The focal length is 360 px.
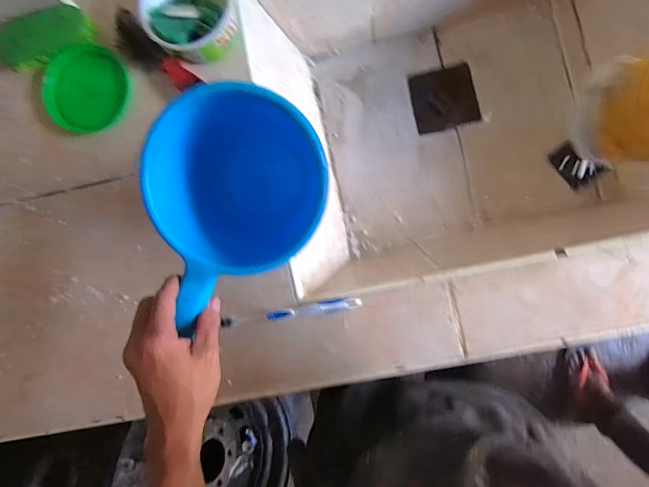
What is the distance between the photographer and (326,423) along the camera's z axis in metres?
0.462

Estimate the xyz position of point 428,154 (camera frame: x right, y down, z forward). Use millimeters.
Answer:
(174, -149, 601)

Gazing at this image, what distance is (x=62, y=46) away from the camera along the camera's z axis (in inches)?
19.07

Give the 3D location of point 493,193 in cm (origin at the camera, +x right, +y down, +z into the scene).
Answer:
(27.8, -8.2, 59.3)

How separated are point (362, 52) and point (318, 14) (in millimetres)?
102

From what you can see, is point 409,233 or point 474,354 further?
point 409,233

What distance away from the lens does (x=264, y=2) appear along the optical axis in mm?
525

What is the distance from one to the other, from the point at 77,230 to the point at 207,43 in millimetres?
304

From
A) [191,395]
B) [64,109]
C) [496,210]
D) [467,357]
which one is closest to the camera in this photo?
[191,395]

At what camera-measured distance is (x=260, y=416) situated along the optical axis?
1.083 m

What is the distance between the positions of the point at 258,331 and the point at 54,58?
45.5cm

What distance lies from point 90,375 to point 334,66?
24.01 inches

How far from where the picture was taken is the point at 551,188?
58.7 cm

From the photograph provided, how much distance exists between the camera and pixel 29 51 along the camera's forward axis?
478 mm

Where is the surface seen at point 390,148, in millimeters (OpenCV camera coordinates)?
(112, -160, 608)

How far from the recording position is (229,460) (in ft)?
3.356

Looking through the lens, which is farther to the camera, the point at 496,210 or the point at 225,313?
the point at 496,210

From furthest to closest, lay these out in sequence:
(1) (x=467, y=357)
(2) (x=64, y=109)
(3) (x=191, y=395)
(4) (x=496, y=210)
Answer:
(4) (x=496, y=210)
(2) (x=64, y=109)
(1) (x=467, y=357)
(3) (x=191, y=395)

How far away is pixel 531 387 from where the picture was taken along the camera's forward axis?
1230mm

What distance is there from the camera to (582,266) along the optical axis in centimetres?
40.6

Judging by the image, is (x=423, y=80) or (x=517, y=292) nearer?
(x=517, y=292)

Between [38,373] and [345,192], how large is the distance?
1.689 feet

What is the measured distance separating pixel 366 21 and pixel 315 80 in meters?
0.123
